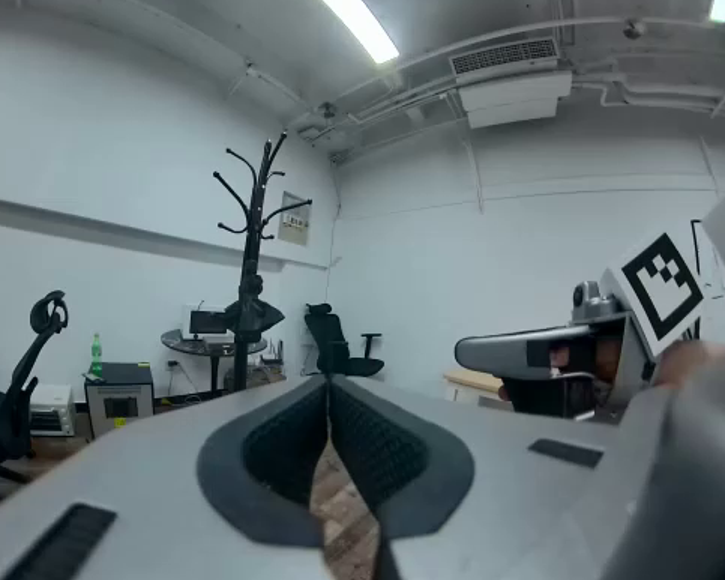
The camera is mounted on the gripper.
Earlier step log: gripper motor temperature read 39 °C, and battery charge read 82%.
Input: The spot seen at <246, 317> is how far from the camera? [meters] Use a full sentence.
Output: Seen from the camera, the spot seen at <246, 317> lies at a depth of 0.63 metres.
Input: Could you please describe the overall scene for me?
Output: This is an indoor room with pale walls, exposed pipes and an air vent near the ceiling. Dark office chairs, a coat stand and a small round table stand towards the back. Grey gripper jaws with dark textured pads fill the foreground, and another grey device with a black-and-white square marker is on the right.
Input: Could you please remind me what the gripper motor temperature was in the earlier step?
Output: The gripper motor temperature was 39 °C.
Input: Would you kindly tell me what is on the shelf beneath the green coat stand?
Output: The coat stand is actually black rather than green, and I can't see a shelf beneath it.
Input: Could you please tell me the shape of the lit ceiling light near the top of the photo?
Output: It is a long, narrow rectangle.
